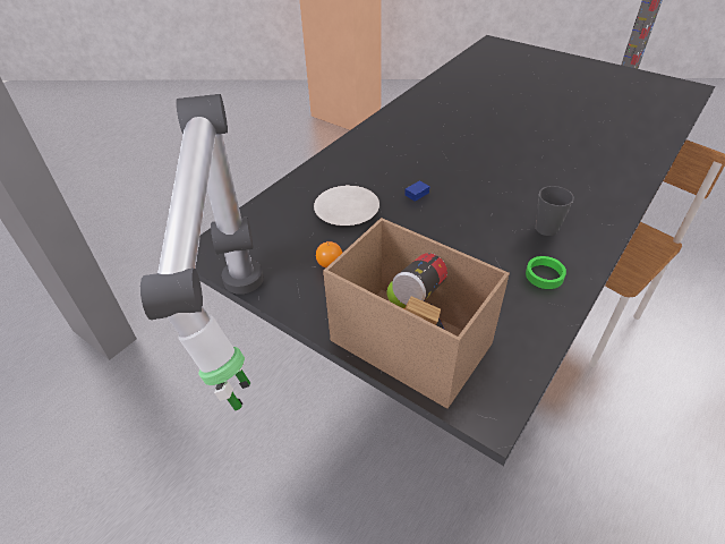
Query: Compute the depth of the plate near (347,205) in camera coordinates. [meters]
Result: 1.53
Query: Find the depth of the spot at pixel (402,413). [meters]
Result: 2.07
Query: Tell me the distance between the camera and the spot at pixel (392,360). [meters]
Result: 1.07
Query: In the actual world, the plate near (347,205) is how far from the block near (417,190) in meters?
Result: 0.21
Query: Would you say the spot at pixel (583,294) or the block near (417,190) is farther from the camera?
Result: block near (417,190)
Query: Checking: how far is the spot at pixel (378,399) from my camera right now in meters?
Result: 2.11
